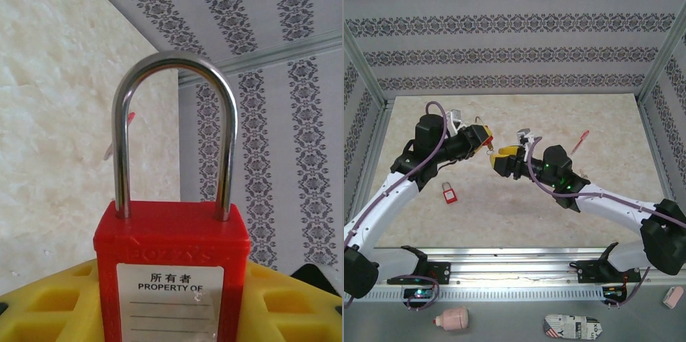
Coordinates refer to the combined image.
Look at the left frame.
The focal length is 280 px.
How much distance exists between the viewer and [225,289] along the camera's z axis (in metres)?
0.073

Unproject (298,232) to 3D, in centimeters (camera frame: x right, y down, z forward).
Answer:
(31.7, 15.4, 69.7)

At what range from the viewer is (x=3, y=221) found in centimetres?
33.4

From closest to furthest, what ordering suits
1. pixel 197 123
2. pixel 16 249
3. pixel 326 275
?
1. pixel 326 275
2. pixel 16 249
3. pixel 197 123

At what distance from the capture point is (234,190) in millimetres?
783

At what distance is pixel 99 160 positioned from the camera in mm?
500

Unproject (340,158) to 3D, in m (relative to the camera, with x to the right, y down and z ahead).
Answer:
(0.409, -0.030, 0.677)

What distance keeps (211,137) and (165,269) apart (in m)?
0.785

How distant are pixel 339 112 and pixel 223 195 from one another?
2.465 ft

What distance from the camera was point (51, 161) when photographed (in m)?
0.407

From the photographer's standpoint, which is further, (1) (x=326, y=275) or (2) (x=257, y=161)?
(2) (x=257, y=161)

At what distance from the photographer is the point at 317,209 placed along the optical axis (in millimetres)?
685

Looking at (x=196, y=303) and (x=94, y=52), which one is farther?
(x=94, y=52)

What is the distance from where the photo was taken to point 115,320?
7.7 cm

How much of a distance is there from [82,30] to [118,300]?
1.708ft

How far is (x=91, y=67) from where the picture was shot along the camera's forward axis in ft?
1.647

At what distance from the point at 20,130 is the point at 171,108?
484 mm
